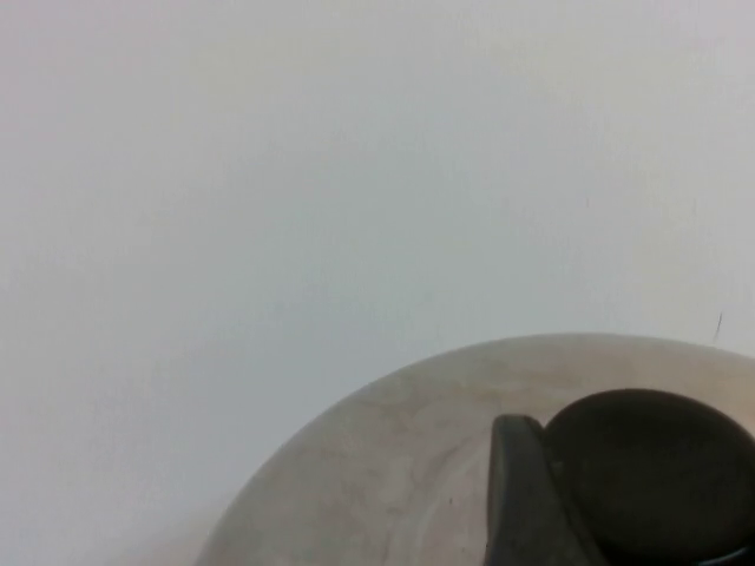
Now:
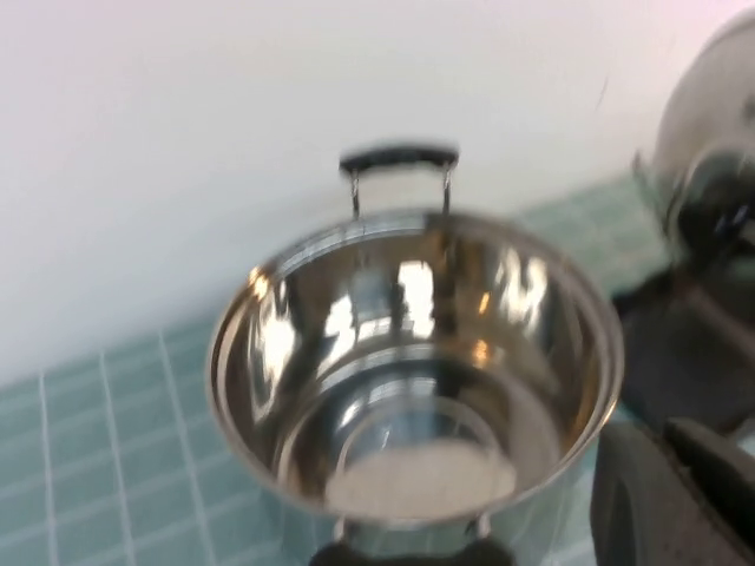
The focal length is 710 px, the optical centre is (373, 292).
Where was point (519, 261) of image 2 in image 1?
out of view
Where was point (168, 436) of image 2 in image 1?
out of view
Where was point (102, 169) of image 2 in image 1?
[26, 509]
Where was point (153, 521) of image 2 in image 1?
out of view
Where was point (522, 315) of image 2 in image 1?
out of view
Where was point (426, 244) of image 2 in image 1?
out of view
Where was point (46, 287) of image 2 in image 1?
out of view
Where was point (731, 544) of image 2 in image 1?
on the gripper
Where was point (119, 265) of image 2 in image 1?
out of view
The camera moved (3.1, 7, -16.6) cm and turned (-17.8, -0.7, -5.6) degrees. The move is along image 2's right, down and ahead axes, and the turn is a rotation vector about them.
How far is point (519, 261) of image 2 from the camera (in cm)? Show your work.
Match in image 1: out of view, so can't triangulate
Depth ≈ 48.3 cm
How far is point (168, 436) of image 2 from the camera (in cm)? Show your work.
Match in image 1: out of view, so can't triangulate
Depth ≈ 57.5 cm
